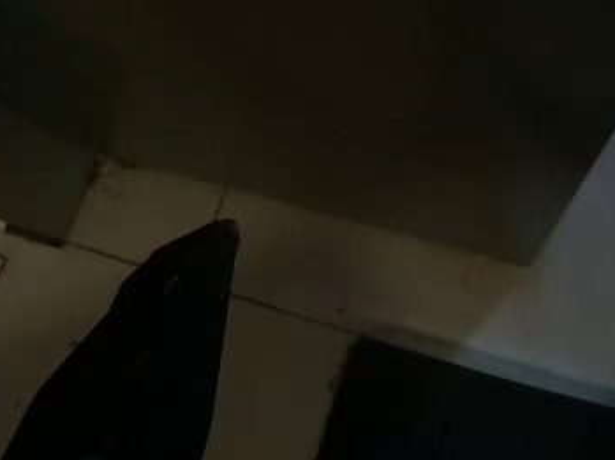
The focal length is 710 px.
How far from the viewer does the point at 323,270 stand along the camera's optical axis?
2.620 ft

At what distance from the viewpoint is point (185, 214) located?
84.7 cm

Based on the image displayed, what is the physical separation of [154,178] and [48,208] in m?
0.118

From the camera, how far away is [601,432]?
691mm

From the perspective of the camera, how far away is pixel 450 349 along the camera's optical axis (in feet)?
2.452

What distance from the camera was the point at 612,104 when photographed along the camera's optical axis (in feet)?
1.043

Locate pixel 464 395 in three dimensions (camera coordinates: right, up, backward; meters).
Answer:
(0.165, -0.174, -0.735)

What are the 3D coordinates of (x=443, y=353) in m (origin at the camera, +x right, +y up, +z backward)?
(0.145, -0.132, -0.749)

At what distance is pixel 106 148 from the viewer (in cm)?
80.7

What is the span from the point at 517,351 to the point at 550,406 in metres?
0.064

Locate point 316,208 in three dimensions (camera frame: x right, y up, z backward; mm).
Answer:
(11, 24, -794)

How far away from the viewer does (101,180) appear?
879 mm

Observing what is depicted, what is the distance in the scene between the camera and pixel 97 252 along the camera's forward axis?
86.2cm

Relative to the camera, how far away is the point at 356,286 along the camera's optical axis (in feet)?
2.578
